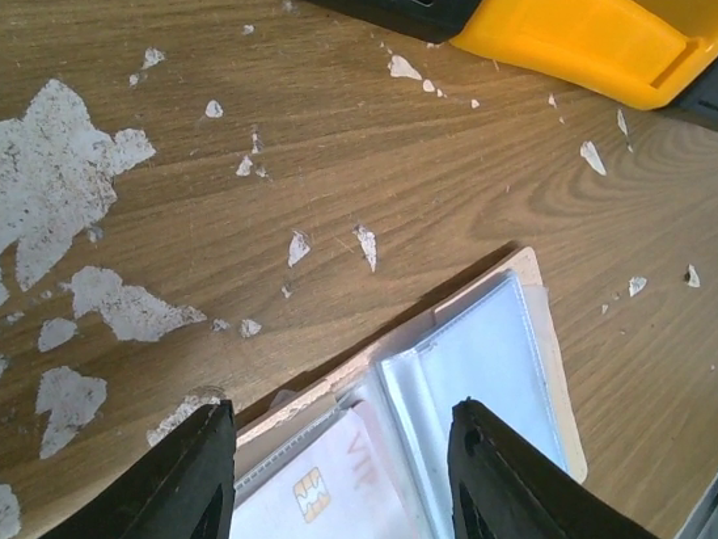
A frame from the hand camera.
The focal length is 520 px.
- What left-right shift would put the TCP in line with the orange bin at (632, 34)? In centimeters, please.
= right 9.6
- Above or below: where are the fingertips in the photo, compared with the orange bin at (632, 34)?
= below
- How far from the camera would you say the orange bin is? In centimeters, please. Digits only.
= 16.7
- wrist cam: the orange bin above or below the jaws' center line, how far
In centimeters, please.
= up 6.4
